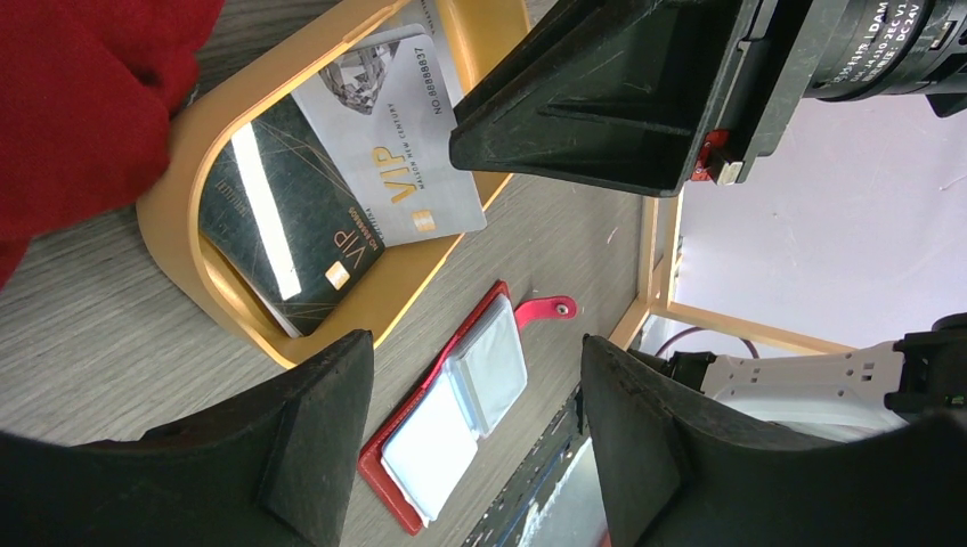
Can you confirm the jaws are lined up with the tan tray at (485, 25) to within 5 centimetres?
(1) Yes
(2) No

(1) Yes

you're the gripper. is the red cloth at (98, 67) less than 6.1 centimetres from your fingertips?
(1) Yes
(2) No

(2) No

Find the distance between the tan tray and the camera.
(1) 50.8 centimetres
(2) 23.3 centimetres
(3) 10.7 centimetres
(4) 111.0 centimetres

(2) 23.3 centimetres

